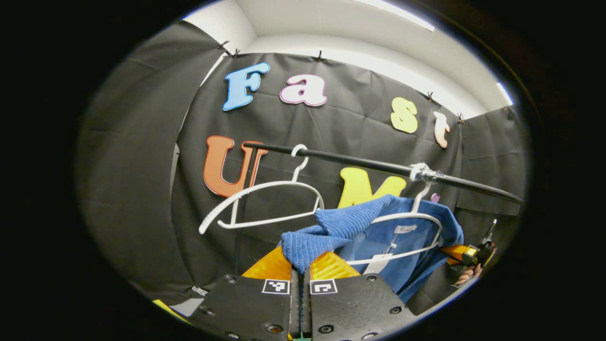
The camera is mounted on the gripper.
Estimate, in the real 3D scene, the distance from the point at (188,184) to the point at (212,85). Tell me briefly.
Roughly 24.2 inches in a straight line.
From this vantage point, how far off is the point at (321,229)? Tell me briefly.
The depth is 5.4 inches.
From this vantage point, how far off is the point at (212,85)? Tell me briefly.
Depth: 23.0 inches.
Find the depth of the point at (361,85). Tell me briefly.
I'd say 24.3 inches.
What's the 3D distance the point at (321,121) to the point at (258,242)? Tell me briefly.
Estimated: 26.1 inches.
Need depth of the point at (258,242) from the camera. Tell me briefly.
Maybe 23.1 inches.
